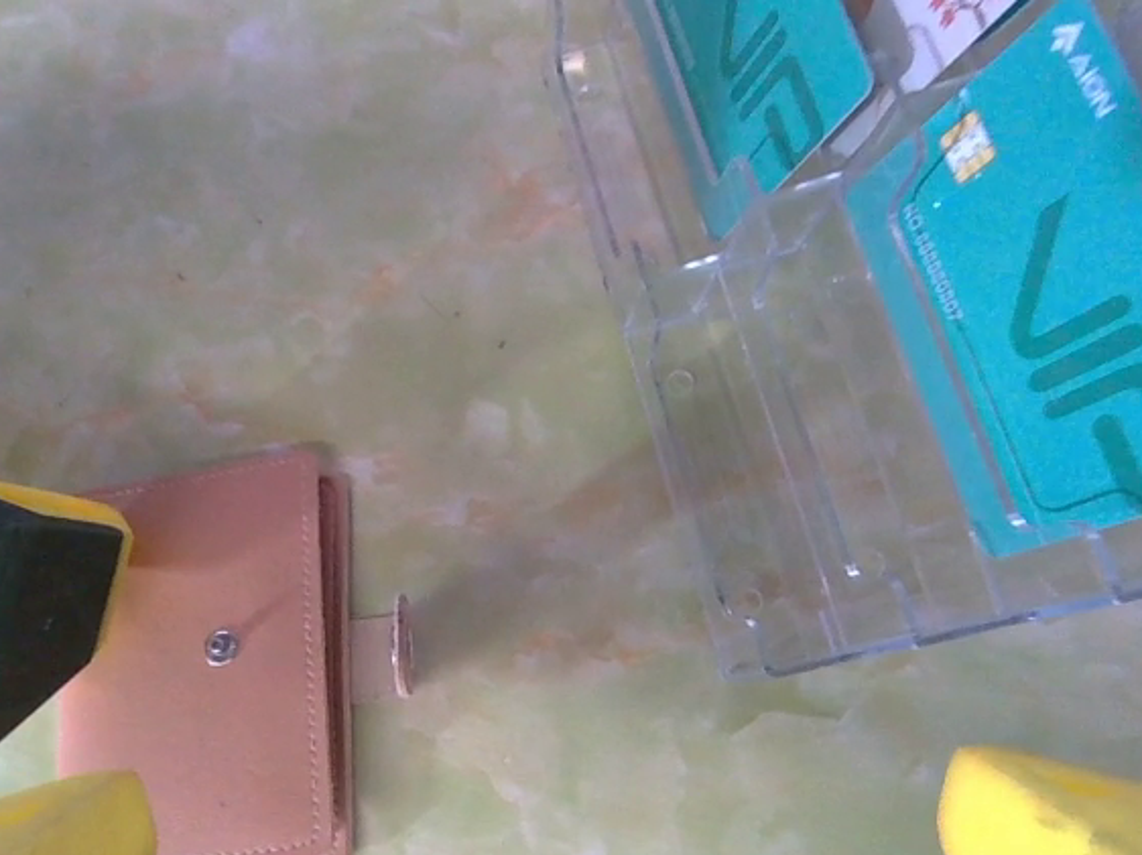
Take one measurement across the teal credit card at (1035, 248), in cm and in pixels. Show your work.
Physical span: about 8.4 cm
Edge pixels: (971, 83), (1139, 515)
Apparent span = sqrt((1139 - 971)^2 + (515 - 83)^2) = 464 px
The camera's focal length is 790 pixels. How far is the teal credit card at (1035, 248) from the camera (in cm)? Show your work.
Depth = focal length * physical span / apparent span = 790 * 8.4 / 464 = 14.3 cm
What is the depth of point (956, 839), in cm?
9.1
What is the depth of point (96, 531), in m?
0.17
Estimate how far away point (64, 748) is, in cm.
20.5
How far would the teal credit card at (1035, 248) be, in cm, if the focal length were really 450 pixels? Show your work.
Depth = focal length * physical span / apparent span = 450 * 8.4 / 464 = 8.1 cm
